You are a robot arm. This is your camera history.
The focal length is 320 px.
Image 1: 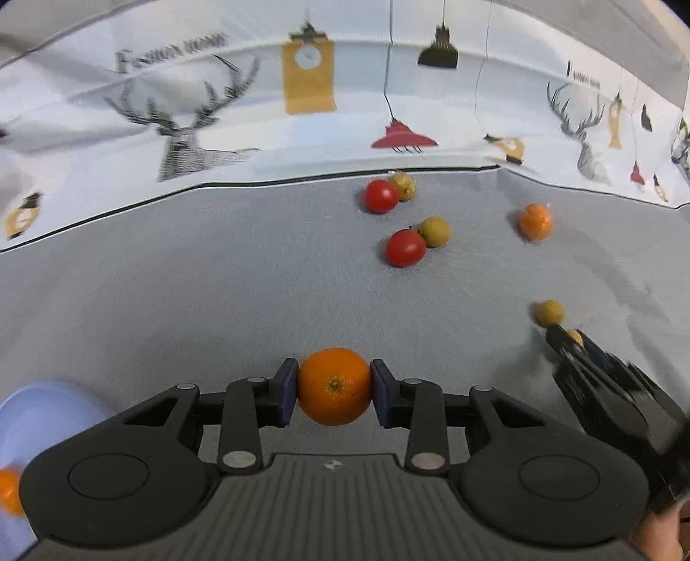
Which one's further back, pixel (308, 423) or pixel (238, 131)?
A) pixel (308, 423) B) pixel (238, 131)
B
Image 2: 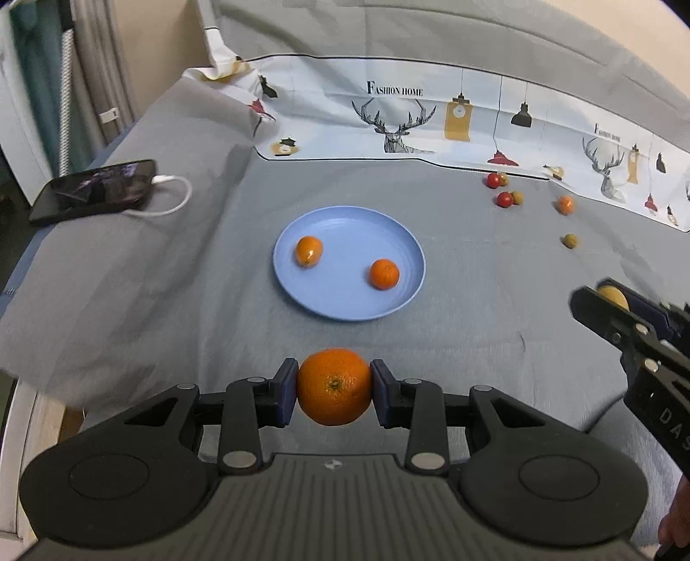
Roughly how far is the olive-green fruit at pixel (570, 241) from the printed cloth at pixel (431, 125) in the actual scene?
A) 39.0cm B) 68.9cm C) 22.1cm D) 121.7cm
A
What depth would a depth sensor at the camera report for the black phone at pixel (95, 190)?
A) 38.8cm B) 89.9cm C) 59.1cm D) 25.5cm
D
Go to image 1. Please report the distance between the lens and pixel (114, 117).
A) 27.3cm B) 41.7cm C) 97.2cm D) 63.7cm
A
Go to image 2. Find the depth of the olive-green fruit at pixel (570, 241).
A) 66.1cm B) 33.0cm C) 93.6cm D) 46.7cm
D
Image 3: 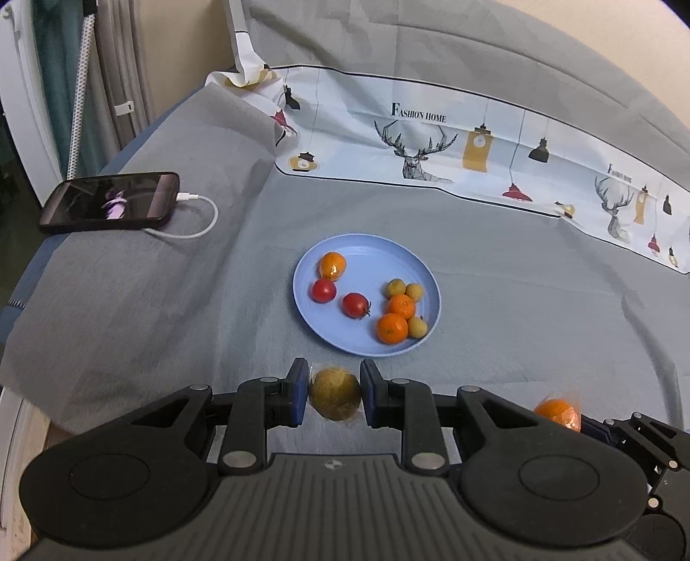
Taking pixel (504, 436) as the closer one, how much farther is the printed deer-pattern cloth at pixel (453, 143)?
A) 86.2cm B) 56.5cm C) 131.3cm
B
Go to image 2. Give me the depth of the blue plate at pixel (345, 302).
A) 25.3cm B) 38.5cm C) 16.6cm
B
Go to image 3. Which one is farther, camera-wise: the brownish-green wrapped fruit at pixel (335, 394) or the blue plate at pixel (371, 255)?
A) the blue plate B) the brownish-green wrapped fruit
A
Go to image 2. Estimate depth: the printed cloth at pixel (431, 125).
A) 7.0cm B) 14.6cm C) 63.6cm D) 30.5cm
C
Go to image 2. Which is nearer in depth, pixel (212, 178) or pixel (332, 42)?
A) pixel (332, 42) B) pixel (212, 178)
B
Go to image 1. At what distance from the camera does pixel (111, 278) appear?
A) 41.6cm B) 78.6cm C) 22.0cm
C
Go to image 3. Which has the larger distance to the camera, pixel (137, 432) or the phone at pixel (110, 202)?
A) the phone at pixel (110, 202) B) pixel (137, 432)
A
